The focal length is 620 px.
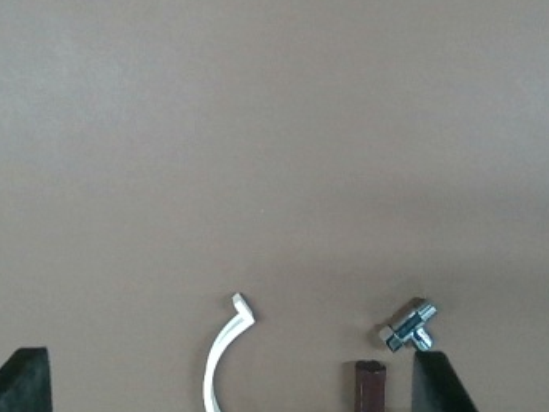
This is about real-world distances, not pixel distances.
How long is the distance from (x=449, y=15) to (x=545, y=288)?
0.935ft

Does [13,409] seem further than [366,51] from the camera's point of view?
No

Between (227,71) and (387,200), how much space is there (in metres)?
0.20

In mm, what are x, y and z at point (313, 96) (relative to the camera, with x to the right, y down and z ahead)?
(38, -106, 589)

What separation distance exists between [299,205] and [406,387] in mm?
209

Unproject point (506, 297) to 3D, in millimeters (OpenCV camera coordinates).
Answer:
(229, 90, 620)

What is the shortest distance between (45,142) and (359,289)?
0.33 m

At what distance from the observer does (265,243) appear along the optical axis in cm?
60.3

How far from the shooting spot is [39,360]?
0.15 meters

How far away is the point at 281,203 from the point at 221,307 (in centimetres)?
11.6

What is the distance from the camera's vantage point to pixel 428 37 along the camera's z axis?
1.927 ft

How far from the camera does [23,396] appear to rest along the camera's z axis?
0.14 meters

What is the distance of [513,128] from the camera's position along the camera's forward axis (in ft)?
1.97

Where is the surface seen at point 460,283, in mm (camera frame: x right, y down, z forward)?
(182, 75, 616)

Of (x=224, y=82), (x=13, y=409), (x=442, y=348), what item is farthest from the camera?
(x=442, y=348)

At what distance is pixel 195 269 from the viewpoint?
1.978 ft

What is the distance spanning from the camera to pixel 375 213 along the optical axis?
60.4 centimetres

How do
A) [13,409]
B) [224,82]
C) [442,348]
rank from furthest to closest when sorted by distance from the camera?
[442,348] > [224,82] > [13,409]

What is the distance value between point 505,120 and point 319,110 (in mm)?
182

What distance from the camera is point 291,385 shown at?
62.1 centimetres

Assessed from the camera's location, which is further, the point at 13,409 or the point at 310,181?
the point at 310,181

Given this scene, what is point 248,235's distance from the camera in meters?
0.60
